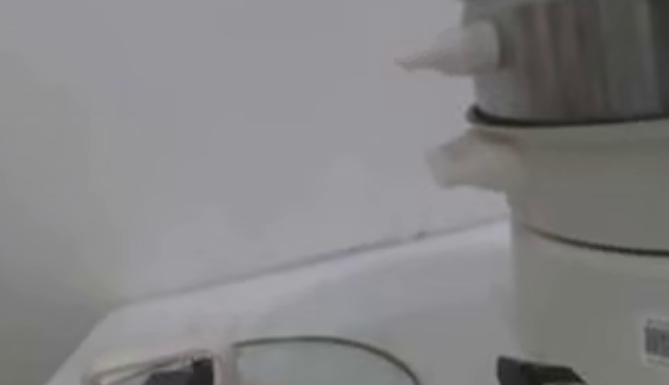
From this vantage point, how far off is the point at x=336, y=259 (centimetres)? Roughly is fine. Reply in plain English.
Relative to the camera, the point at x=336, y=259 sits at a depth of 70 cm.
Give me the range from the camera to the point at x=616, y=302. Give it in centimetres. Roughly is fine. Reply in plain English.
Looking through the camera, the point at x=616, y=302 is about 31 cm away.
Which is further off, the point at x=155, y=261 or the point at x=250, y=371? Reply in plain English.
Of the point at x=155, y=261 and the point at x=250, y=371, the more distant from the viewpoint is the point at x=155, y=261.
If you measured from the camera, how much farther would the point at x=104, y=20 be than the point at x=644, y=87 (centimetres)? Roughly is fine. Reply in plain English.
The depth of the point at x=104, y=20 exceeds that of the point at x=644, y=87 by 39 cm.
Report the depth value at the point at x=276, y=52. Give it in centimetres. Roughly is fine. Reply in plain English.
The distance between the lens and the point at x=276, y=52 is 67 cm.
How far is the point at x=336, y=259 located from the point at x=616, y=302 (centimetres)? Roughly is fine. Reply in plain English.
The distance separating the point at x=336, y=259 and the point at x=616, y=302 is roughly 41 cm.
